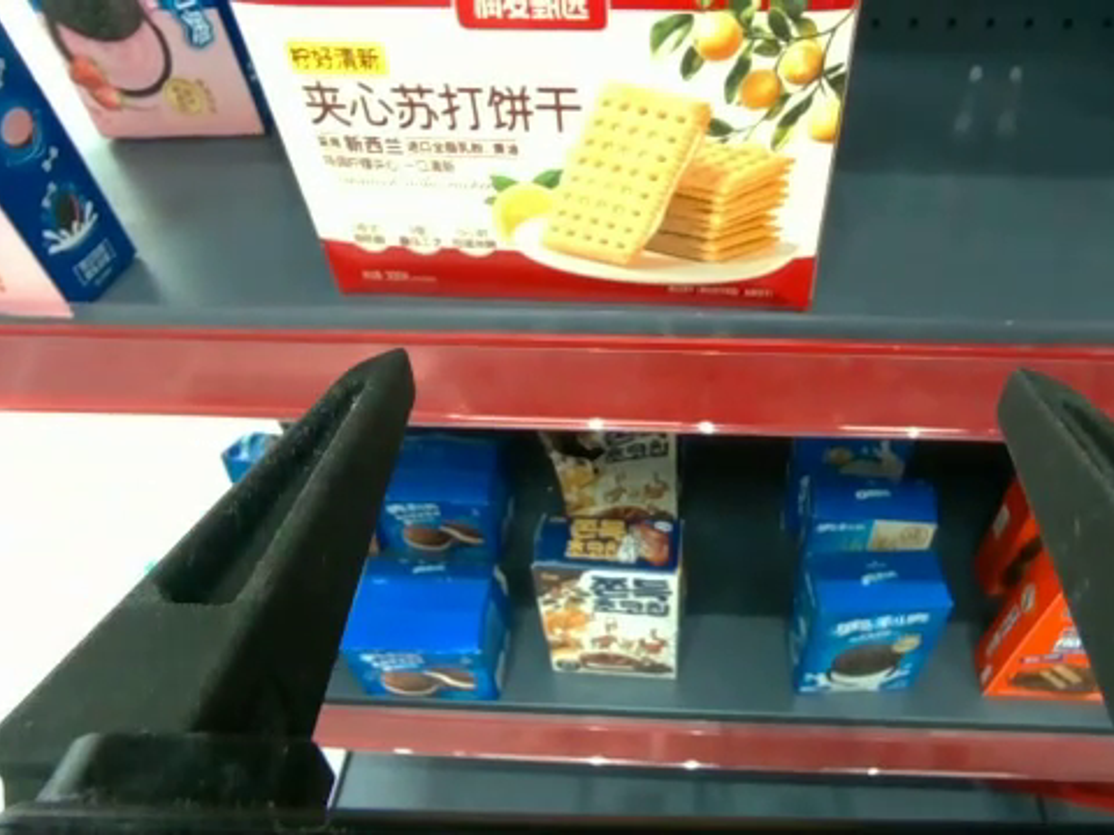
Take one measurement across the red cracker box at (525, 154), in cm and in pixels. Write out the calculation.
True size ≈ 20.5 cm
Edges: (288, 154), (832, 154)
Size in the image = 832 − 288 = 544 px
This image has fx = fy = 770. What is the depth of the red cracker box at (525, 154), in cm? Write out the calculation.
Distance from the camera = focal length × true size ÷ size in the image = 770 × 20.5 ÷ 544 = 29.0 cm
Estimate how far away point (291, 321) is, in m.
0.338
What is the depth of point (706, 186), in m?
0.287
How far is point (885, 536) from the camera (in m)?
0.589
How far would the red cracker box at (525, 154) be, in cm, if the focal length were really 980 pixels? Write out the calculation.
Distance from the camera = focal length × true size ÷ size in the image = 980 × 20.5 ÷ 544 = 36.9 cm
